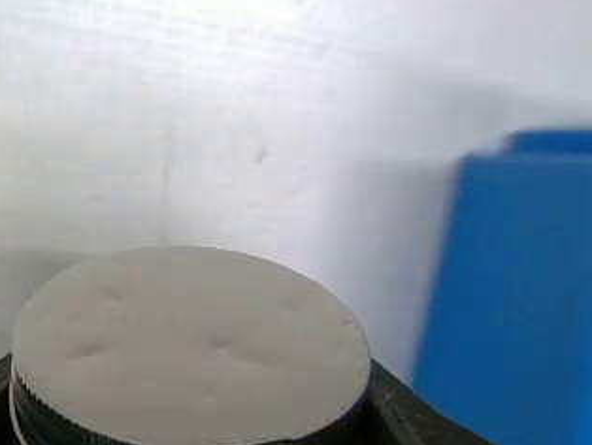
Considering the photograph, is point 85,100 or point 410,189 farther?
point 410,189

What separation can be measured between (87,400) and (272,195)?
0.17 meters

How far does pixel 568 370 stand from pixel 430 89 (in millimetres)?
123

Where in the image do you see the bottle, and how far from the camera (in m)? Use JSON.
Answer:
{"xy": [189, 346], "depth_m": 0.114}

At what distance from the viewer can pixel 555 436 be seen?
7.24 inches

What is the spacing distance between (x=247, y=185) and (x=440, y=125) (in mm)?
73

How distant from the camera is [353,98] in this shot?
266 mm

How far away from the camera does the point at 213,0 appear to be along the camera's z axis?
9.80 inches

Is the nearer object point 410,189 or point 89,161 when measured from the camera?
point 89,161

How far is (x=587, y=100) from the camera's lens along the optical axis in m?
0.29

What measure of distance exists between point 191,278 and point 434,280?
15.9 cm

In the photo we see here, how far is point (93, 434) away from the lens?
0.09 meters

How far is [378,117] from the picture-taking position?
0.27 metres

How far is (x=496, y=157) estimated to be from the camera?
0.25 meters

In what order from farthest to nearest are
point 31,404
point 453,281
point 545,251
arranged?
1. point 453,281
2. point 545,251
3. point 31,404

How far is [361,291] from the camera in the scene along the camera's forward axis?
0.905 feet

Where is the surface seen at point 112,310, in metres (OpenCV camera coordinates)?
(-0.030, 0.014, 0.119)

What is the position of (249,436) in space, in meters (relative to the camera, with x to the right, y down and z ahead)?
(-0.006, 0.029, 0.097)
